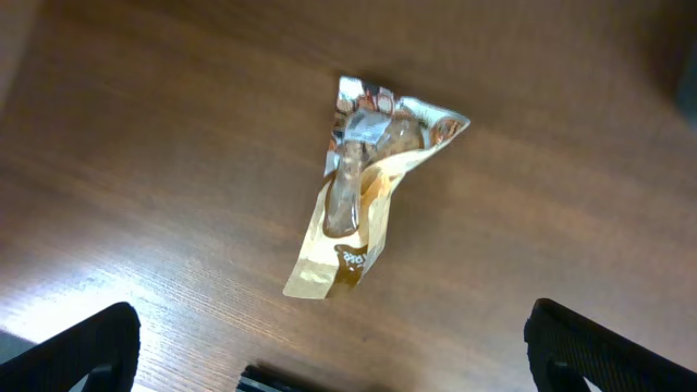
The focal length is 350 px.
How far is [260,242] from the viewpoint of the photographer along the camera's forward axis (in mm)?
375

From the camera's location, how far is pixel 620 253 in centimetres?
35.9

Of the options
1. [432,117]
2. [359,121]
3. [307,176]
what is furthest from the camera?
[307,176]

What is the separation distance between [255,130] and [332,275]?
178mm

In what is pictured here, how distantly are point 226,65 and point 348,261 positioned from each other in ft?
0.82

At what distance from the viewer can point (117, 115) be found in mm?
388

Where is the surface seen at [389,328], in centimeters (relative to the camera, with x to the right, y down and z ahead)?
(4.2, 13.8, 36.6)

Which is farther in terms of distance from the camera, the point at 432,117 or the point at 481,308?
the point at 481,308

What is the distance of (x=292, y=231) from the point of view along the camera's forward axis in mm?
374

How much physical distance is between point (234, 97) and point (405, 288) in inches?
10.77

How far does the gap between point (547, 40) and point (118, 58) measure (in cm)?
46.7

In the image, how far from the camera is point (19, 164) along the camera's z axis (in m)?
0.39

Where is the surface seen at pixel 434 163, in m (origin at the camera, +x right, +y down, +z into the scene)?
(0.091, -0.036, 0.371)

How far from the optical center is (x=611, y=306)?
35.7cm

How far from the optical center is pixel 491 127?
0.37 meters

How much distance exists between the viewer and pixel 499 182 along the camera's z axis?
367 mm

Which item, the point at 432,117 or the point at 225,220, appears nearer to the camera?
the point at 432,117
